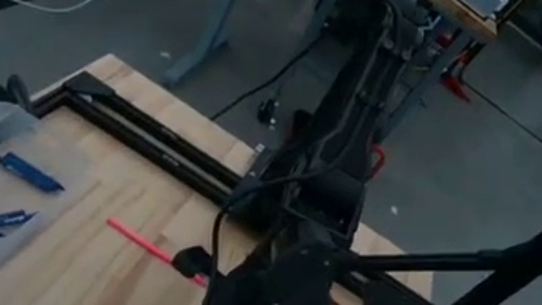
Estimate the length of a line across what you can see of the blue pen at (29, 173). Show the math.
Physical span ≈ 8.6 cm
Edges: (0, 155), (56, 190)
Span in pixels = sqrt((56 - 0)^2 + (190 - 155)^2) = 66 px
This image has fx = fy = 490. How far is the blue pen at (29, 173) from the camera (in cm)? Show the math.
Distance from the camera = focal length * physical span / span in pixels = 490 * 8.6 / 66 = 63.8 cm
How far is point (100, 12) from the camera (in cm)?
254.7
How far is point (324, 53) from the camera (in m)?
3.430
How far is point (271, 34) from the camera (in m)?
3.387
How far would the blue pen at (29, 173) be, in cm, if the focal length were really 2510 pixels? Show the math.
Distance from the camera = focal length * physical span / span in pixels = 2510 * 8.6 / 66 = 327.1 cm
